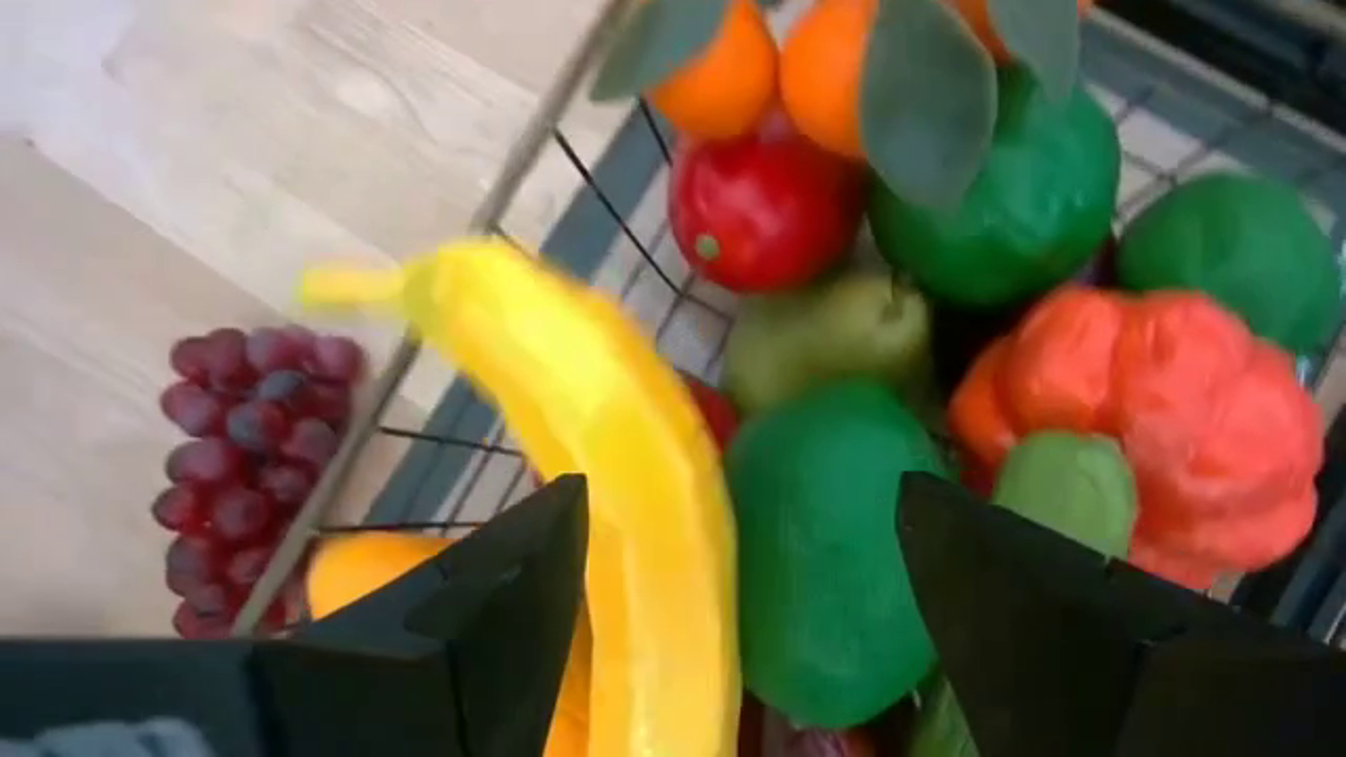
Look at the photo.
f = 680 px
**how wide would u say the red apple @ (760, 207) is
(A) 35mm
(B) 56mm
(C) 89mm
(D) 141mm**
(B) 56mm

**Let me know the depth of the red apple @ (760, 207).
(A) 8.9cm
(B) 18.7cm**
(B) 18.7cm

